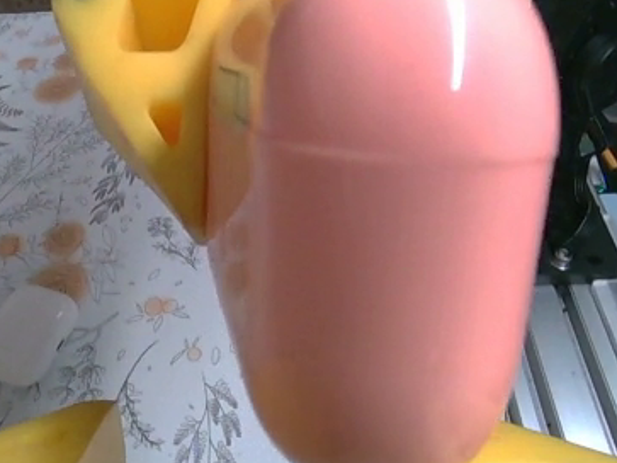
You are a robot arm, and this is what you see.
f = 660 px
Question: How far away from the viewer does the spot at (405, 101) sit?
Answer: Approximately 49 mm

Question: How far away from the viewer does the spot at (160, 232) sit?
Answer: Approximately 433 mm

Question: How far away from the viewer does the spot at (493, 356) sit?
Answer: Approximately 56 mm

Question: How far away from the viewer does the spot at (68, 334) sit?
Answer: Approximately 380 mm

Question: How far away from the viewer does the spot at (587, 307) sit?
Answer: Approximately 394 mm

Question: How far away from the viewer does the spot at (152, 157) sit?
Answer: Approximately 87 mm

